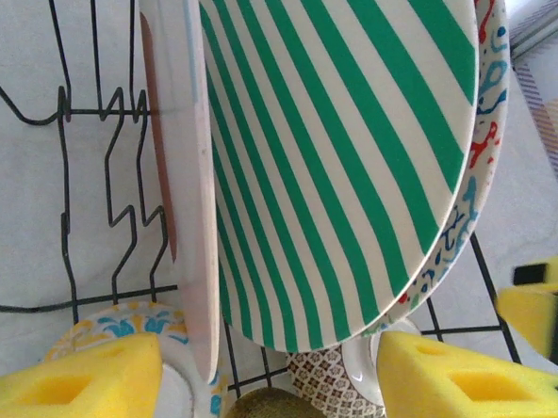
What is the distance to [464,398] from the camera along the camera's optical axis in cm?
6.1

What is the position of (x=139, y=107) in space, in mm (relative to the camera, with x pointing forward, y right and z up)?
(312, -120, 87)

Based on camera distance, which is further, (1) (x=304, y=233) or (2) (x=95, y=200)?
(2) (x=95, y=200)

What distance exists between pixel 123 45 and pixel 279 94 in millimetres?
225

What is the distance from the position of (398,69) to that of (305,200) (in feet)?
0.237

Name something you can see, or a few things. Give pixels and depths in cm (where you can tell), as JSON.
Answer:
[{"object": "pale plate", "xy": [187, 172]}, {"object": "green-striped plate", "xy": [347, 145], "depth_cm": 16.2}]

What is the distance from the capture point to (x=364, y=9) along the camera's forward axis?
0.152 m

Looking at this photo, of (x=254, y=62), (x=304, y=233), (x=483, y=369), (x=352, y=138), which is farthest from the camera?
(x=254, y=62)

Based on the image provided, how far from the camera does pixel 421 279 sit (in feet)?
0.482

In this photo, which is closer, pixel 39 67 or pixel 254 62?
pixel 254 62

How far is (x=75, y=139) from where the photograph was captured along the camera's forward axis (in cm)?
29.5

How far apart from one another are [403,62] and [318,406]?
0.237 m

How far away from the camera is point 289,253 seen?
0.194 m

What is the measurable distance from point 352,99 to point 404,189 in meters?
0.047

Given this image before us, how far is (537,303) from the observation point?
0.197 meters

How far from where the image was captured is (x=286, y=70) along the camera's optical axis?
0.192 metres

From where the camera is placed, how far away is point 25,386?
0.209 feet

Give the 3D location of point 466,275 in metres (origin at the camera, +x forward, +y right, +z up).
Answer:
(0.439, 0.220, -0.078)
